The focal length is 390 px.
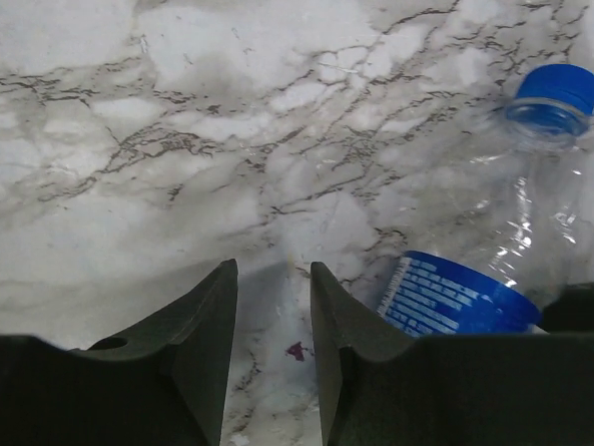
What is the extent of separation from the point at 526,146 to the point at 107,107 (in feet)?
0.618

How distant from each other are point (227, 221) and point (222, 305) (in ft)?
0.154

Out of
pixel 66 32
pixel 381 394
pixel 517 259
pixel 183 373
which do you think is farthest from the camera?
pixel 517 259

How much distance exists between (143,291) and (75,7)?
10.7cm

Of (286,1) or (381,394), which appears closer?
(381,394)

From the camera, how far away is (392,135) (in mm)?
174

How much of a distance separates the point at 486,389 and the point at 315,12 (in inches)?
6.42

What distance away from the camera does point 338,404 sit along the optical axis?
0.227 ft

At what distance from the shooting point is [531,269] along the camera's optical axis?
0.657 feet

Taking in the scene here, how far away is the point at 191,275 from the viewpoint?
0.518 feet

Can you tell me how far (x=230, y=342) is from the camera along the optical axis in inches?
5.42

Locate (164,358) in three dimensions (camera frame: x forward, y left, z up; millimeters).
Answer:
(68, 23, -24)

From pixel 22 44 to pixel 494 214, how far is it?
0.210 metres

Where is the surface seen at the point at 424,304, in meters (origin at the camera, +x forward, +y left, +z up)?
(0.142, -0.046, -0.029)

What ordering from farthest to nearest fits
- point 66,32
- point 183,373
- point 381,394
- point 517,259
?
point 517,259, point 66,32, point 183,373, point 381,394

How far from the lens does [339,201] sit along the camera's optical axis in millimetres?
171

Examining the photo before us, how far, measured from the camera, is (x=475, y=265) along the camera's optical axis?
7.55 inches

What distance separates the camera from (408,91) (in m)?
0.174

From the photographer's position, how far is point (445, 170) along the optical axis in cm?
18.3

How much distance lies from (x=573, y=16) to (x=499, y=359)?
228 mm

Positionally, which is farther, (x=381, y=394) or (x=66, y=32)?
(x=66, y=32)

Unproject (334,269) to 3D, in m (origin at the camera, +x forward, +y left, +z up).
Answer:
(0.173, -0.016, -0.020)

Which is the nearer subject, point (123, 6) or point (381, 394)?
point (381, 394)
